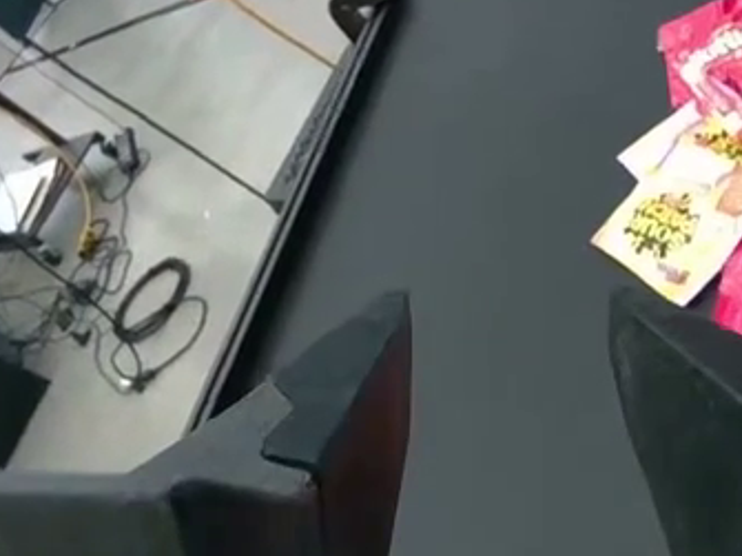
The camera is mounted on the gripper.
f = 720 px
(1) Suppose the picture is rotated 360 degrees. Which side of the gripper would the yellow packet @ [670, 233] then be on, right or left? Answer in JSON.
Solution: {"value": "right"}
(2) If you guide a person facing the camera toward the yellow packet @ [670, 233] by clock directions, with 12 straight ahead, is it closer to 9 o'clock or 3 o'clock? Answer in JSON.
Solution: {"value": "9 o'clock"}
